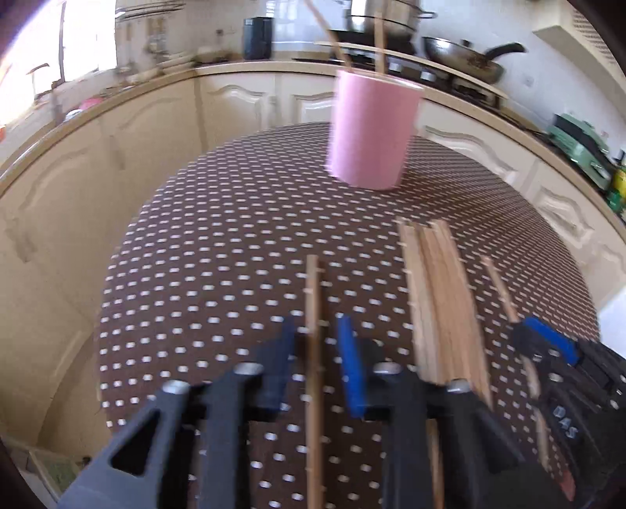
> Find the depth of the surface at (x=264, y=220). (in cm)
18.6cm
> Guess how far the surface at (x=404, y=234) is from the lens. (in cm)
18.7cm
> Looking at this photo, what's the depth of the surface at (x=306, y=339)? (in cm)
12.7cm
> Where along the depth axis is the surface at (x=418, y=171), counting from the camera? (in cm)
27.1cm
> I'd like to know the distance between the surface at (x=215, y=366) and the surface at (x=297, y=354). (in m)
0.045m
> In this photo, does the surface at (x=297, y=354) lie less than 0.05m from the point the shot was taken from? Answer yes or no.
no
